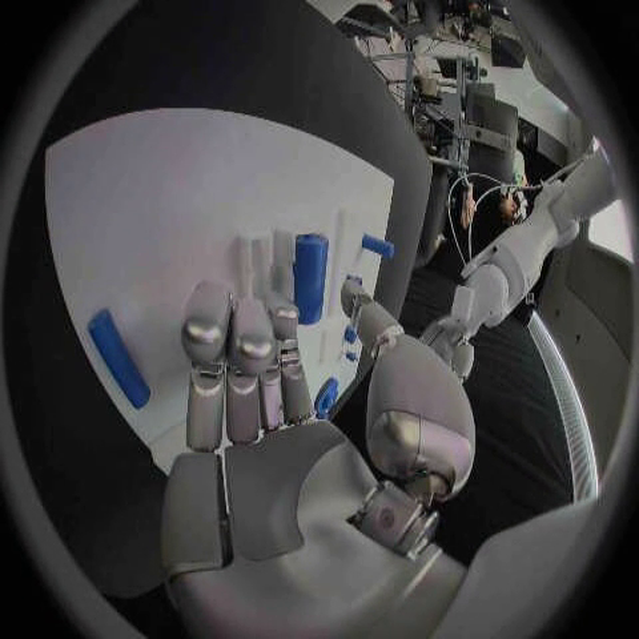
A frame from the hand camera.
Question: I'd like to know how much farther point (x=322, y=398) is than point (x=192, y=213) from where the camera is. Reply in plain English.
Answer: Point (x=322, y=398) is 22.1 cm farther back.

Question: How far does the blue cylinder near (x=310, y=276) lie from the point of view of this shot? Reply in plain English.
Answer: Its depth is about 13.7 cm.

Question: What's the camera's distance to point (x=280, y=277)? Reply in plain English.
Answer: Point (x=280, y=277) sits about 15.1 cm away.

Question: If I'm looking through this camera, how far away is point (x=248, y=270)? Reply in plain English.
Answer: The camera is 12.6 cm from point (x=248, y=270).

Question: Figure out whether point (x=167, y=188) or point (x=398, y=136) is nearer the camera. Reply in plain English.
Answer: point (x=167, y=188)

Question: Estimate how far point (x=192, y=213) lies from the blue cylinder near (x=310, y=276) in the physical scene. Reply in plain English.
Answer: roughly 9.0 cm

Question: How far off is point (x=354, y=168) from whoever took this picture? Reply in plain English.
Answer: Around 17.2 cm.

